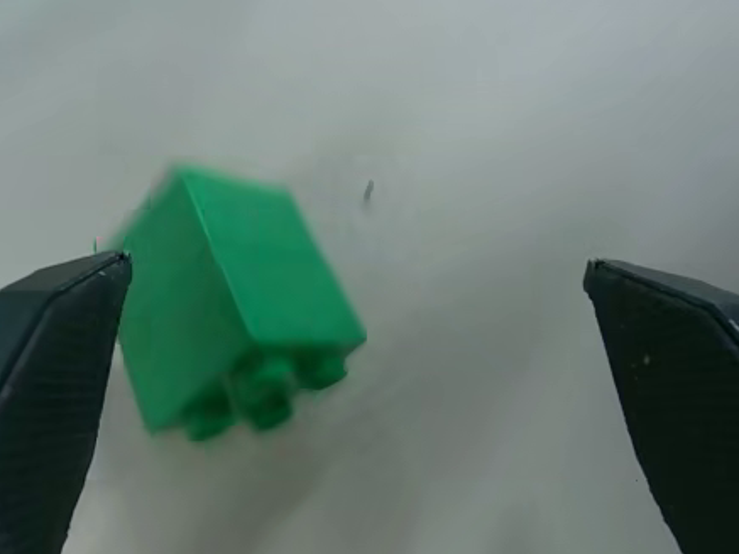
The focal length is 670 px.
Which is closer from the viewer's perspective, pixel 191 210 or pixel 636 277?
pixel 636 277

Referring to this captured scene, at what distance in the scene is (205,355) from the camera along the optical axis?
123 mm

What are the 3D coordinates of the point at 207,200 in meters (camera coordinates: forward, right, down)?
(0.136, -0.034, -0.016)

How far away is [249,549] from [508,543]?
0.154 ft

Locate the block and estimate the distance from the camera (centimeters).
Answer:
(239, 304), 12.1 centimeters

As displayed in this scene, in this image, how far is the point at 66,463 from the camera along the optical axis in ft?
0.241

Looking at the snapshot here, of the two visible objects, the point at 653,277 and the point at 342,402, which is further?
the point at 342,402

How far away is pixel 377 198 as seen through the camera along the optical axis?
0.529ft

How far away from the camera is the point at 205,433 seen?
0.432 feet

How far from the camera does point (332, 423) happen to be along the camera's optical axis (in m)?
0.136

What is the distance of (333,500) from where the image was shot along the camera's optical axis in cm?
13.0

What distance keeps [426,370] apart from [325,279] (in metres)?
0.030

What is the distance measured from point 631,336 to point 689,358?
0.043ft

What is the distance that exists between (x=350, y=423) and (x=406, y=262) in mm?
38

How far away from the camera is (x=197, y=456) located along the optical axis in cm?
13.2

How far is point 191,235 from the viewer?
13.0 cm

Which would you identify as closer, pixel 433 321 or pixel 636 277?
pixel 636 277

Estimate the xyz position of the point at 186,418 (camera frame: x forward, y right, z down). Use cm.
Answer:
(12.8, -3.5, 2.7)
